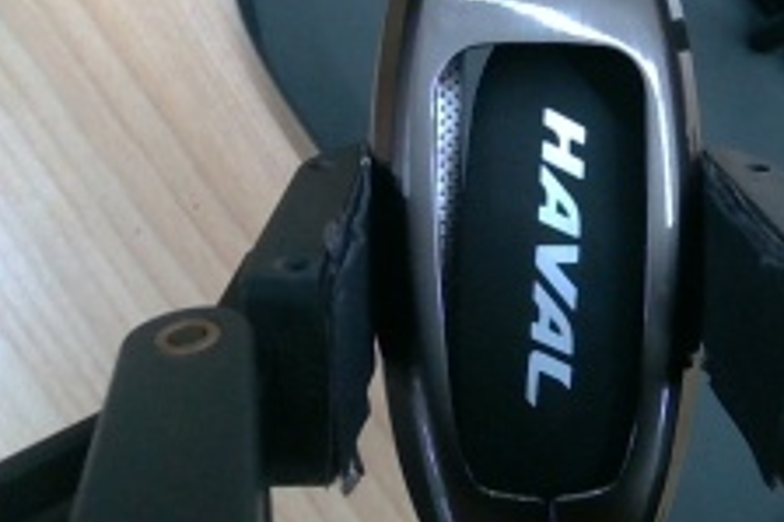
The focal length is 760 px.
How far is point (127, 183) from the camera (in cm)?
23.2
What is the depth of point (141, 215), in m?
0.23
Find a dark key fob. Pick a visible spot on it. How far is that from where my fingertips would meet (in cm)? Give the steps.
Where the fingertips would meet: pixel (528, 205), depth ≈ 11.2 cm
Dark key fob: pixel (533, 131), depth ≈ 8.5 cm
Forward = object depth - fingertip depth = 8.5 - 11.2 = -2.7 cm
Right of the fingertips ≈ -0.1 cm
Down from the fingertips ≈ -1.0 cm
Distance = √(forward² + right² + down²) = √((-2.7)² + (-0.1)² + (-1.0)²) = 2.9 cm
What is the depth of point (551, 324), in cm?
8.5
